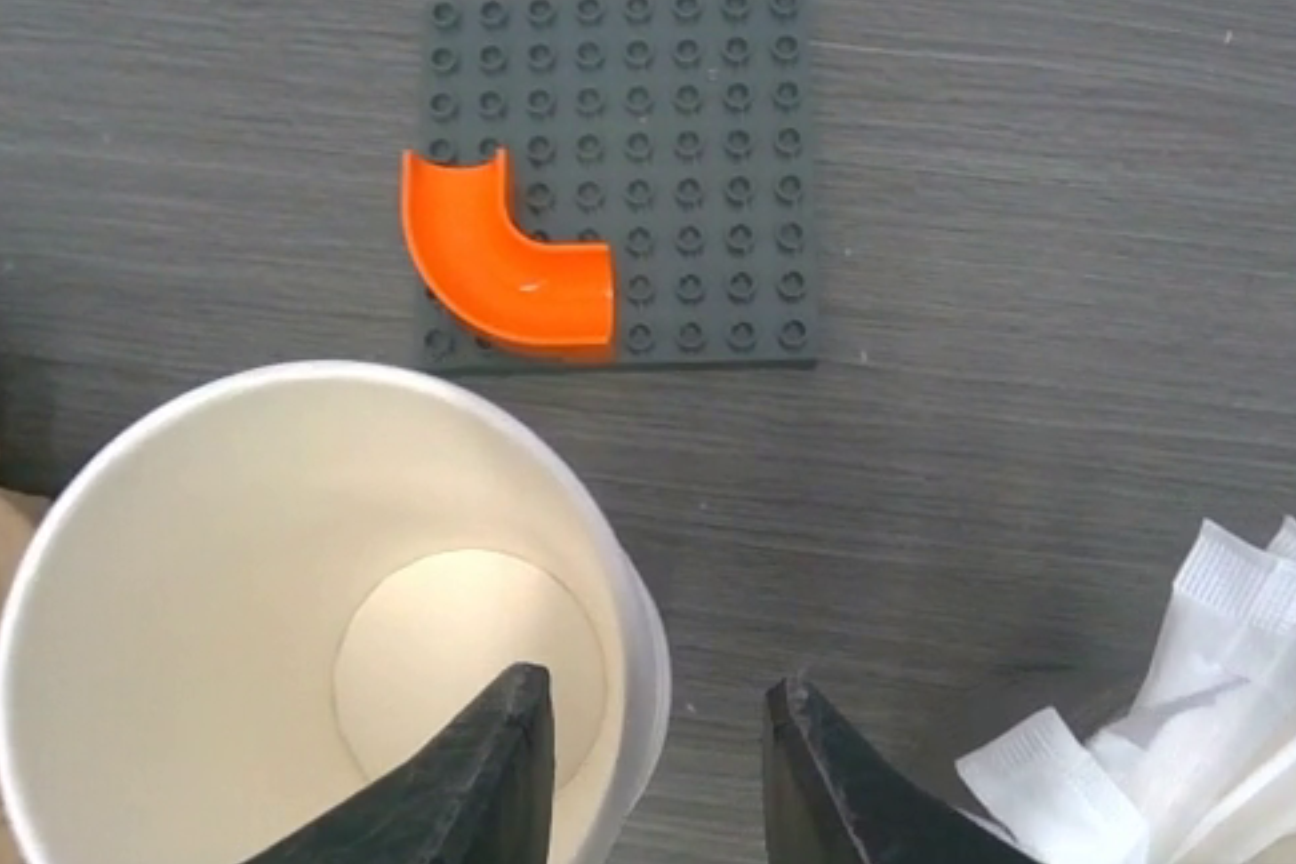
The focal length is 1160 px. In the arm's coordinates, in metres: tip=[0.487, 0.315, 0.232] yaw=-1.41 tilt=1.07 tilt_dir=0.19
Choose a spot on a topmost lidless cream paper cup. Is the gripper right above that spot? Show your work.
Topmost lidless cream paper cup: pixel (228, 577)
Spot straight below the gripper: (698, 754)
Error right in the image ≈ -0.072 m
Error up in the image ≈ 0.024 m
Image right, in the arm's axes = (cos(yaw), sin(yaw)) = (cos(-1.41), sin(-1.41)) = (0.160, -0.987)
Image up, in the arm's axes = (-sin(yaw), cos(yaw)) = (0.987, 0.160)
Move = error right · image right + error up · image up = -0.072 · (0.160, -0.987) + 0.024 · (0.987, 0.160) = (0.012, 0.075) m
Target = tip + move = (0.487, 0.315) + (0.012, 0.075) = (0.499, 0.390) m
Length of the move = √(0.012² + 0.075²) = 0.076 m
Lined up (within 0.02 m)? 0.076 ≥ 0.02, so no
